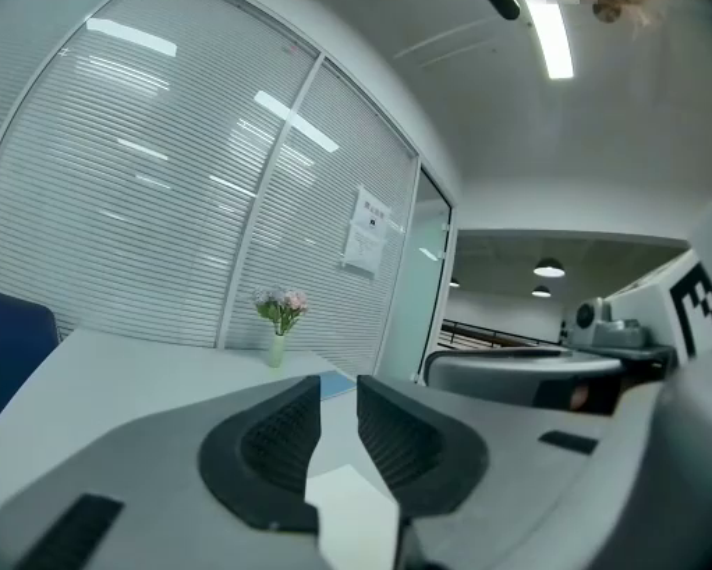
Prompt: Would the spot at (439, 250) be farther from the viewpoint than the spot at (216, 159)?
Response: Yep.

Prompt: From this vantage point, how far off is the spot at (329, 195)?
Response: 3.3 feet.

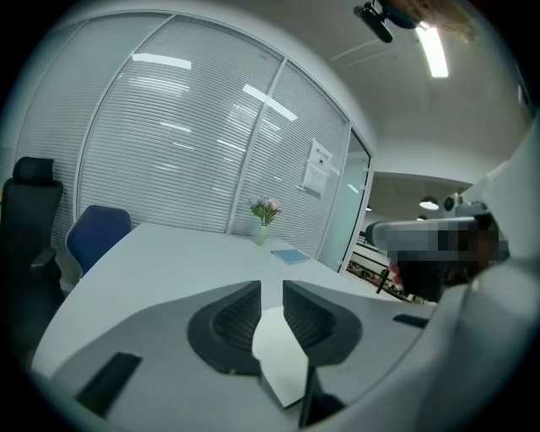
Prompt: Would the spot at (338, 159) be farther from the viewpoint than the spot at (166, 208)?
Response: Yep.

Prompt: From this vantage point, how far off is the spot at (332, 236)?
Response: 5.4 feet.

